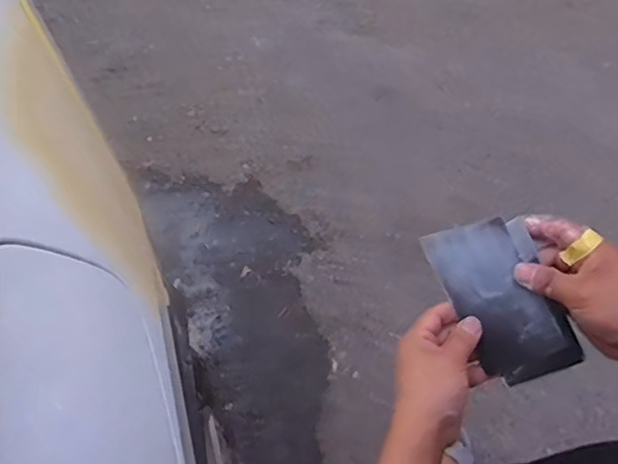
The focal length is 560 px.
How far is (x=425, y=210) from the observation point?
1710 millimetres

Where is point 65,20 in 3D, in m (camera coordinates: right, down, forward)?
(-0.872, -0.755, 1.959)

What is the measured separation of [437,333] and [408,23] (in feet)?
5.69

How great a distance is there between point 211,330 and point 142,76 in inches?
36.84

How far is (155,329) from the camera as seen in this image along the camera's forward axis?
1.578 ft

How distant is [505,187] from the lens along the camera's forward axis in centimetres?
171.2

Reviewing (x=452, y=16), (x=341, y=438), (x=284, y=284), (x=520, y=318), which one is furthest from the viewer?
(x=452, y=16)

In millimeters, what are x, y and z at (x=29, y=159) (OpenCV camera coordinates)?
(-216, -56, 422)

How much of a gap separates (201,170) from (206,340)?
0.53 meters

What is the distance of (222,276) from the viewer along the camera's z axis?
4.950ft

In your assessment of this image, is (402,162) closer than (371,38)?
Yes

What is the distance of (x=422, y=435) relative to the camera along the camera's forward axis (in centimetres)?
44.7

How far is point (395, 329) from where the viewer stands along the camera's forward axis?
4.829 ft

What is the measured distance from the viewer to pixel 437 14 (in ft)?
6.55

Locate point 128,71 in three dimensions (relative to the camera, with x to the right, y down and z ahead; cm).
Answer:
(-60.7, -53.9, 185.6)

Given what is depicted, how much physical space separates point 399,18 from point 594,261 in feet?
5.68

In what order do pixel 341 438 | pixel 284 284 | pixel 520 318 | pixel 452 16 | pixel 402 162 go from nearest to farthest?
pixel 520 318 → pixel 341 438 → pixel 284 284 → pixel 402 162 → pixel 452 16

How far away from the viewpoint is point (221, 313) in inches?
57.82

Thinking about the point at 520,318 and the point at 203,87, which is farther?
the point at 203,87

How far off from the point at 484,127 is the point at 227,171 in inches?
33.14

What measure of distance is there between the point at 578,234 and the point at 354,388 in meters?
0.99

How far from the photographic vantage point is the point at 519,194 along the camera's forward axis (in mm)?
1713

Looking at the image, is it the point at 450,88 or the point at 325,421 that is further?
the point at 450,88
